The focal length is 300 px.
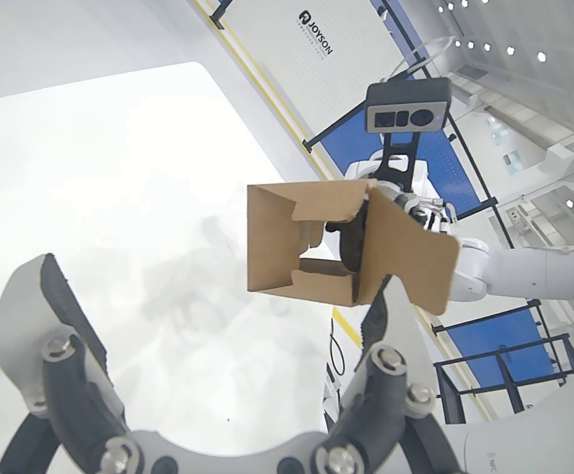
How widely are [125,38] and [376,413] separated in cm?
204.2

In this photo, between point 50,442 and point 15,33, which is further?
point 15,33

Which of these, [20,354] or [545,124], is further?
[545,124]

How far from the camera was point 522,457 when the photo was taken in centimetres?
39.6

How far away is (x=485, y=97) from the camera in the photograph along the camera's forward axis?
5406 mm

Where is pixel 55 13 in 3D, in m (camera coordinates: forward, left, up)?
(1.174, 1.016, 1.016)

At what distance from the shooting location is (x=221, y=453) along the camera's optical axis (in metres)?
0.286

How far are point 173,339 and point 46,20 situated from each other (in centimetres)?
160.2

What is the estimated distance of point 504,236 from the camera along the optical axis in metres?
3.275

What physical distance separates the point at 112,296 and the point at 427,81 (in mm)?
342

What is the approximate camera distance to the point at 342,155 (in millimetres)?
3167

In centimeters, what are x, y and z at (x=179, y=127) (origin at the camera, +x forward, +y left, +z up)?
(48.1, 17.6, 18.2)

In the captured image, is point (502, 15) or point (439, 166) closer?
point (439, 166)

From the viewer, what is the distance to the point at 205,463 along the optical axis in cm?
5.1

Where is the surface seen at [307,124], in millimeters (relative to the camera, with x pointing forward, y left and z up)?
(3043, -188, 1090)

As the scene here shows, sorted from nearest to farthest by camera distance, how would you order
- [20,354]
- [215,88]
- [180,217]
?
1. [20,354]
2. [180,217]
3. [215,88]

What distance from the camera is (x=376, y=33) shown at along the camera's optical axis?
255.6 cm

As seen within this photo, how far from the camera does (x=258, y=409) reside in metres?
0.360

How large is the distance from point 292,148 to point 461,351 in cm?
314.7

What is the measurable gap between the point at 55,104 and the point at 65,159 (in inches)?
2.92

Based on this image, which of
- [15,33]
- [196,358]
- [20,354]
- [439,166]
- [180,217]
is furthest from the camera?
[439,166]

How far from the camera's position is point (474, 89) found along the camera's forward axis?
5.509 metres

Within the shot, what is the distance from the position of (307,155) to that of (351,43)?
3.178 feet
